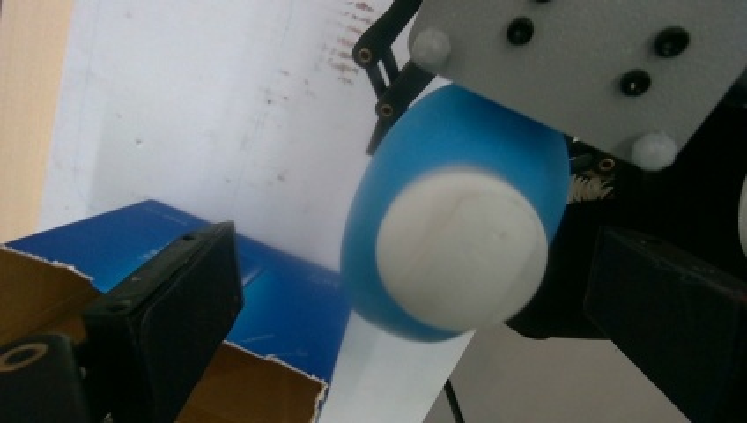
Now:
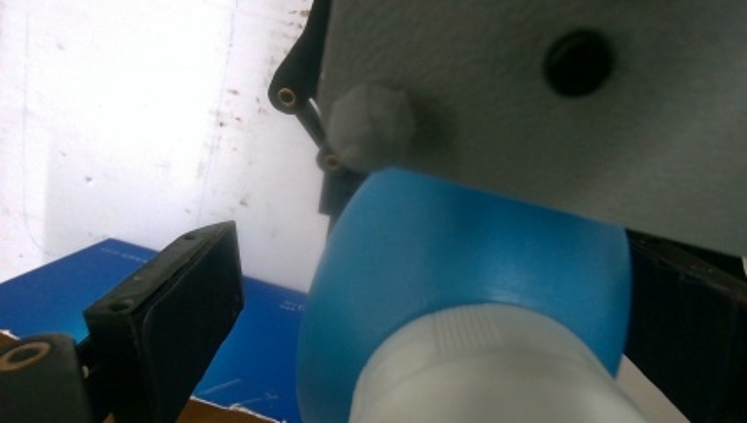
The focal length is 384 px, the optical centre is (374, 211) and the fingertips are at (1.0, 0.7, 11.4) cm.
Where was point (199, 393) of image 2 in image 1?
[239, 341]
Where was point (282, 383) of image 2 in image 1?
[311, 342]
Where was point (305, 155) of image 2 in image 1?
[346, 137]
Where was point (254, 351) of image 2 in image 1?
[285, 313]
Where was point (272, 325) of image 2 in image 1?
[301, 293]
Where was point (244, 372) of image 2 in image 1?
[276, 329]
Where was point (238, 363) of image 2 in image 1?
[270, 321]
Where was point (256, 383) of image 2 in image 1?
[287, 340]
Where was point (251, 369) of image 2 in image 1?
[282, 327]
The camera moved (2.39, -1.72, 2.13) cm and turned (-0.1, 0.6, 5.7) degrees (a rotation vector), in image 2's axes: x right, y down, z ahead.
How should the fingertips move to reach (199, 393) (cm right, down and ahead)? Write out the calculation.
Match in image 1: (239, 341)
Lens distortion: small
With the camera's turn undone = (239, 341) rotated by (0.1, -0.6, -5.7) degrees = (248, 354)
Shift in x = 248 - 199 = 49 px
Pixels from centre = 248 - 374 = -126 px
Depth = (focal length * move right - pixels from centre * move ahead) / shift = (384 * 2.39 - (-126) * 2.13) / 49 = (917.76 - (-268.38)) / 49 = 1186.14 / 49 = 24.2 cm
Right of the camera = (x - centre x) * depth / focal length = (199 - 374) * 24.2 / 384 = -11.0 cm
Down from the camera = (y - centre y) * depth / focal length = (393 - 211) * 24.2 / 384 = 11.5 cm
From the fingertips = (right, down, depth) - fingertips = (-11.0, 11.5, 24.2) - (1.0, 0.7, 11.4) = (-12.0, 10.8, 12.8) cm
Would closing now pinch that exact spot? no
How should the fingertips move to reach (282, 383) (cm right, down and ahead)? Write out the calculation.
Match in image 1: (311, 342)
Lens distortion: small
With the camera's turn undone = (311, 342) rotated by (0.1, -0.6, -5.7) degrees = (320, 347)
Shift in x = 320 - 282 = 38 px
Pixels from centre = 320 - 374 = -54 px
Depth = (focal length * move right - pixels from centre * move ahead) / shift = (384 * 2.39 - (-54) * 2.13) / 38 = (917.76 - (-115.02)) / 38 = 1032.78 / 38 = 27.2 cm
Right of the camera = (x - centre x) * depth / focal length = (282 - 374) * 27.2 / 384 = -6.5 cm
Down from the camera = (y - centre y) * depth / focal length = (383 - 211) * 27.2 / 384 = 12.2 cm
From the fingertips = (right, down, depth) - fingertips = (-6.5, 12.2, 27.2) - (1.0, 0.7, 11.4) = (-7.5, 11.5, 15.8) cm
Would closing now pinch that exact spot? no
